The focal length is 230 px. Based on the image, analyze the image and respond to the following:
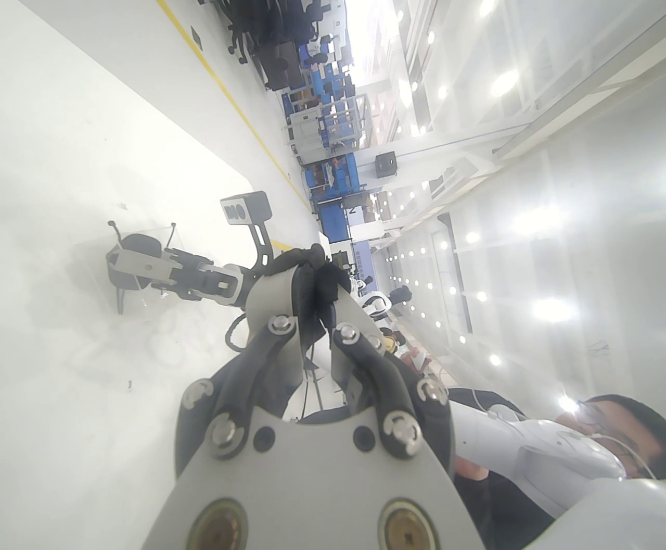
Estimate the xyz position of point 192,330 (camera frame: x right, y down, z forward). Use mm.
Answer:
(-199, 89, 361)

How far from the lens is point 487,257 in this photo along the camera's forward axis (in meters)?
4.904

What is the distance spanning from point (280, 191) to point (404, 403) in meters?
3.718

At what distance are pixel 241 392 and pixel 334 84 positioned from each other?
586.2 centimetres

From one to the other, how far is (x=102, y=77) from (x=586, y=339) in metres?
5.320

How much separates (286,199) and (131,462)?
3.792 metres

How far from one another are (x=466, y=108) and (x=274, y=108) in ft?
11.757

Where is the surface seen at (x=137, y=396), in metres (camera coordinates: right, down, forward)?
(-0.202, 0.135, 0.256)

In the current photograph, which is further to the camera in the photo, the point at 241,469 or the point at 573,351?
the point at 573,351

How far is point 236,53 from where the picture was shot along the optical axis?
283.3 cm

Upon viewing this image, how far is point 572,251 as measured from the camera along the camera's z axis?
3.496 m

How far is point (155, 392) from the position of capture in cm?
27.7

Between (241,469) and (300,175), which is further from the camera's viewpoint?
(300,175)

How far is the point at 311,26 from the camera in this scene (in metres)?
3.090

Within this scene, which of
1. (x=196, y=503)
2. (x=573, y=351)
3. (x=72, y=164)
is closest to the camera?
(x=196, y=503)

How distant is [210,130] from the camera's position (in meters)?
1.874

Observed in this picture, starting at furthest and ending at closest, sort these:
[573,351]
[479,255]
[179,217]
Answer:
1. [479,255]
2. [573,351]
3. [179,217]

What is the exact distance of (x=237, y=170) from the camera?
222.9 cm

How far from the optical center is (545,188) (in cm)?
380.4

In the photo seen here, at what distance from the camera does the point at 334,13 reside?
3.388 metres

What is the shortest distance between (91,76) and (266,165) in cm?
309.5

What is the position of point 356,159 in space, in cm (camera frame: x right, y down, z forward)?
(81.4, -253.6, 517.2)
